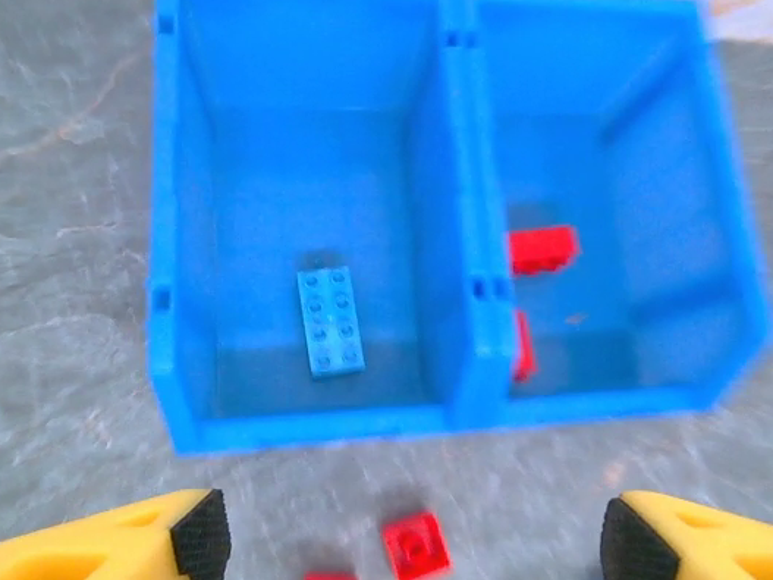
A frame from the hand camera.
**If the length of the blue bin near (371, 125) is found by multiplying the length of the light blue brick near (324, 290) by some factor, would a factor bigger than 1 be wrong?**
no

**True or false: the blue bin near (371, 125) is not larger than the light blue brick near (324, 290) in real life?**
false

